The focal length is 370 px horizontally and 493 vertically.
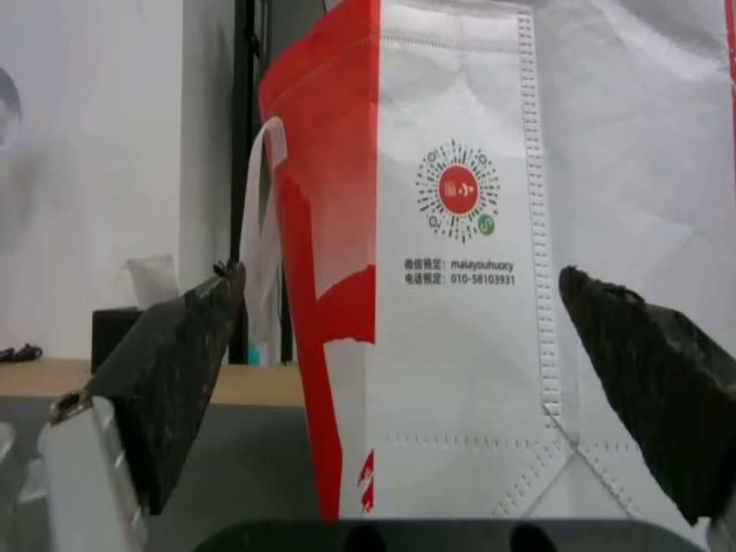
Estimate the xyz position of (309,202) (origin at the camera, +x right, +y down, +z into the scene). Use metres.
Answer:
(-0.039, -0.036, 0.239)

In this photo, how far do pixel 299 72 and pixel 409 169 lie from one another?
10.3 cm

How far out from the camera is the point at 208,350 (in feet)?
0.321

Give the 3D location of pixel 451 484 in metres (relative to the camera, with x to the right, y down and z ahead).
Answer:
(0.040, 0.078, 0.186)

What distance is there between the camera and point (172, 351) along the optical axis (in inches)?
3.24

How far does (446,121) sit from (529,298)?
0.283ft

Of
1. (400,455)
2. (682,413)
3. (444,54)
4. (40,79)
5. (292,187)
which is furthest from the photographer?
(40,79)

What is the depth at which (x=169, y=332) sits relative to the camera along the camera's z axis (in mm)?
83

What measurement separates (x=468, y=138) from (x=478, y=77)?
0.030 metres

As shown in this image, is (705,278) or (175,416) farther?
(705,278)

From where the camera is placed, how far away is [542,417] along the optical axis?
0.609ft

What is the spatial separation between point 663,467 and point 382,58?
194 mm

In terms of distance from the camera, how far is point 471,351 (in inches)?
7.50

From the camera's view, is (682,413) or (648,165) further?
(648,165)

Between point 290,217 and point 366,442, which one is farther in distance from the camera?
point 290,217

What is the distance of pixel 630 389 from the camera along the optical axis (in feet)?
0.300

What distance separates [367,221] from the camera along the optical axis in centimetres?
20.6

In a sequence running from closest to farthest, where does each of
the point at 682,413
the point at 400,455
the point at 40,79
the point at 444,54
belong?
the point at 682,413
the point at 400,455
the point at 444,54
the point at 40,79

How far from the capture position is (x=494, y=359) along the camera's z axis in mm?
189

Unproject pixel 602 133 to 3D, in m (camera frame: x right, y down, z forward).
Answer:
(0.128, -0.059, 0.204)

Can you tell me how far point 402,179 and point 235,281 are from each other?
0.378 feet

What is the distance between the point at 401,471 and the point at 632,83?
0.203 meters

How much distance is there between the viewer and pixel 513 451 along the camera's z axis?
7.23 inches
